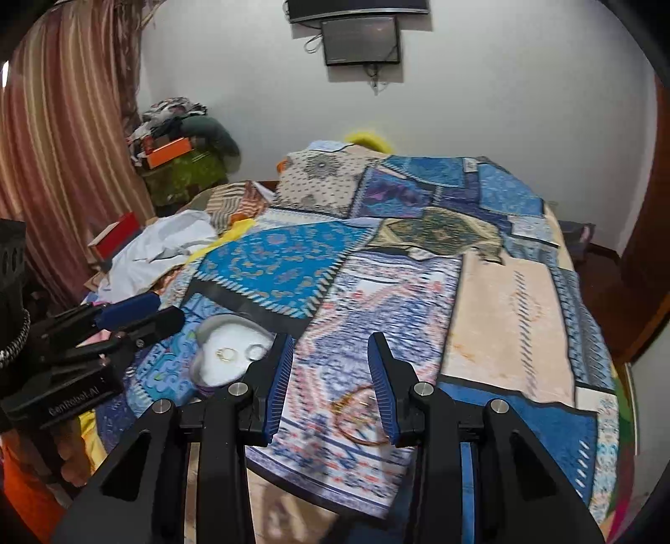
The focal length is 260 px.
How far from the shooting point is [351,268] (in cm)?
36.5

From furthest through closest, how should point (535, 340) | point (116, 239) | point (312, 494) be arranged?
point (116, 239), point (535, 340), point (312, 494)

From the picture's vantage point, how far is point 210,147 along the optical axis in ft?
4.75

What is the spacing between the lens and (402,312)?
0.25 metres

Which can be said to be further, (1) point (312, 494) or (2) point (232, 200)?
(2) point (232, 200)

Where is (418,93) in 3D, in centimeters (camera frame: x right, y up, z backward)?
(49.3, 98.2, -106.5)

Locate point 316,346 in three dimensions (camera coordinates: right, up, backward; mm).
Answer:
(-10, -78, -283)

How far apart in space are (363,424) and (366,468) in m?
0.04

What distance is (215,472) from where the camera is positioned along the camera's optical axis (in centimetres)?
4.5

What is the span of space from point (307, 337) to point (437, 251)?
0.24 meters

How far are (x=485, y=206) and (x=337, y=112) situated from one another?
1100 millimetres

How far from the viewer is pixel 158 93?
137.2 centimetres

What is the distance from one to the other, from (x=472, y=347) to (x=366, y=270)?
0.19 meters

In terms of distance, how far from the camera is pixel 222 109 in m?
1.41

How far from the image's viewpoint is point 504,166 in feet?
3.77

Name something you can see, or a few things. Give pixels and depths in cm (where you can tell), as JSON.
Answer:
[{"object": "dish", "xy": [226, 356], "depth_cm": 25.5}, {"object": "bangles", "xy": [360, 414]}]

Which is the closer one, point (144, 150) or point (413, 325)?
point (413, 325)

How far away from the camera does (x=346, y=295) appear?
33.8cm
